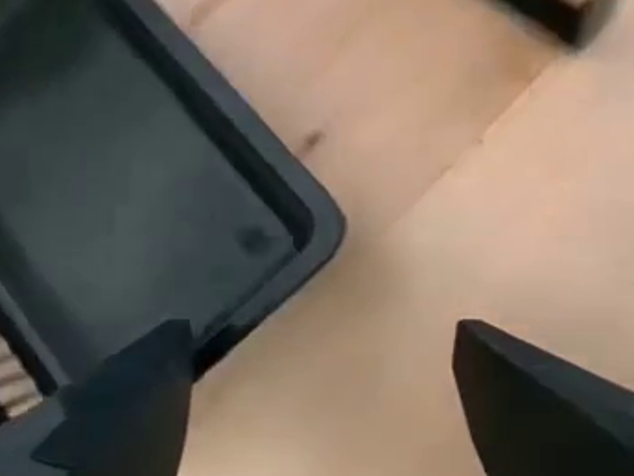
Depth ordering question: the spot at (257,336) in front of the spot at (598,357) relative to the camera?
Nope
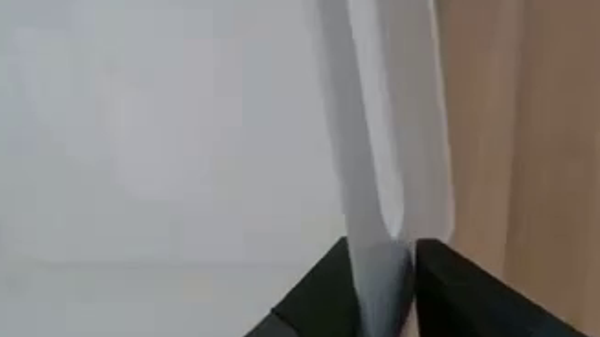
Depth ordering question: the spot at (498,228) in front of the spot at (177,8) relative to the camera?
Nope
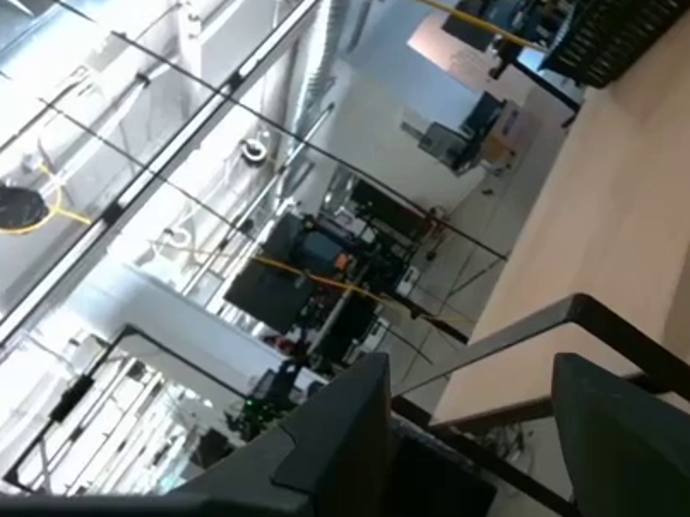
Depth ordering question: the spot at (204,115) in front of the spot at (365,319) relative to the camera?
Nope
